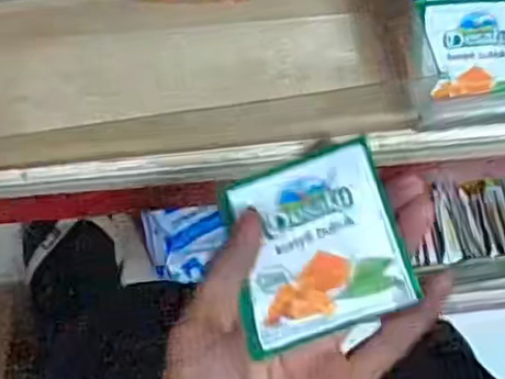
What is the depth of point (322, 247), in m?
0.329
